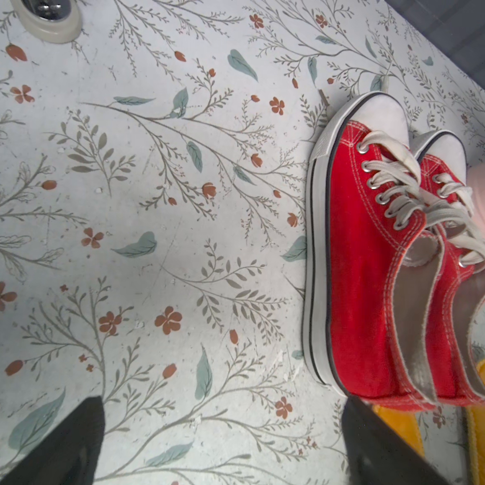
### Report the distance the shoes at (357, 269) lies ahead of the fingertips along the gripper's heading.
(A) 5.5 centimetres
(B) 10.8 centimetres
B

### Please check if the fingers are aligned to the shoes at (357, 269) within 4 centimetres.
(A) No
(B) Yes
A

